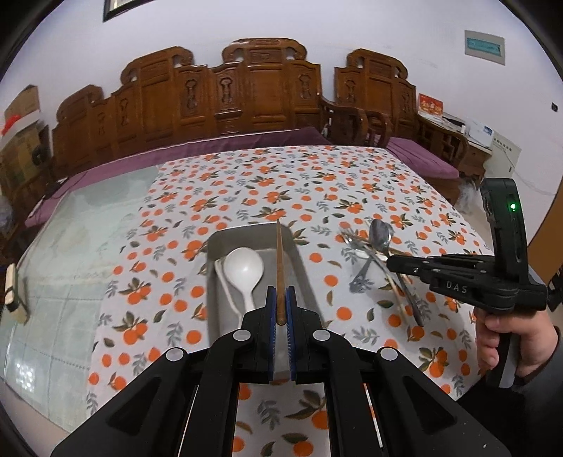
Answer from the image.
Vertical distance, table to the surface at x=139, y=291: 0 millimetres
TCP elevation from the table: 147 millimetres
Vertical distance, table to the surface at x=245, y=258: 28 millimetres
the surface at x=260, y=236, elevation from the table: 34 millimetres
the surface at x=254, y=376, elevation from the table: 179 millimetres
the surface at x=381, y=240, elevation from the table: 97 millimetres
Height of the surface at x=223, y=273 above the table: 16 millimetres
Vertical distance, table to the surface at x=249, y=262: 25 millimetres
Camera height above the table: 262 millimetres
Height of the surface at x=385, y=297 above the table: 0 millimetres
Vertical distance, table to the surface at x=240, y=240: 33 millimetres
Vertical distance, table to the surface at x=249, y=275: 18 millimetres
